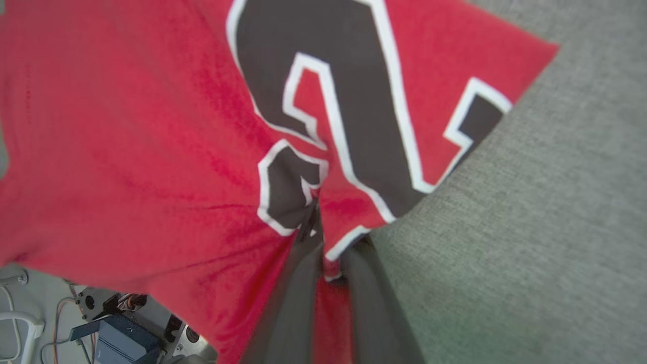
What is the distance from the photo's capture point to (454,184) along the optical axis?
0.244ft

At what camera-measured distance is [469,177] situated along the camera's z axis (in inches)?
2.87

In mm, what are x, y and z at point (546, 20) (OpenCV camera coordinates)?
(60, -43, 63)

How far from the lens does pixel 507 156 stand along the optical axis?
0.07 metres

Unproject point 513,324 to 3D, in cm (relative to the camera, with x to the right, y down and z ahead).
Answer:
(6.0, 4.5, 7.5)

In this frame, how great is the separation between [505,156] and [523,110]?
0.044 ft

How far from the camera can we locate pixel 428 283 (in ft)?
0.27

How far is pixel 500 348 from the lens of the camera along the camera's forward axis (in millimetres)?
78

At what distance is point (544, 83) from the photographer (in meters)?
0.07

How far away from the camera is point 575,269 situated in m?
0.07

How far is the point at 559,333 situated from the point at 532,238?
3.3 cm

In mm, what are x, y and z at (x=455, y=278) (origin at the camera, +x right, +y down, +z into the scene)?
(43, 31, 78)

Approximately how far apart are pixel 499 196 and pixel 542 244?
0.02m

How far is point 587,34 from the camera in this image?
2.39 inches

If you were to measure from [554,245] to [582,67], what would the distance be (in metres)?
0.05

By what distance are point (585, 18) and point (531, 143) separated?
1.38 inches

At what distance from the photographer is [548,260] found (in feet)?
0.23

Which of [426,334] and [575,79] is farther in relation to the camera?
[426,334]
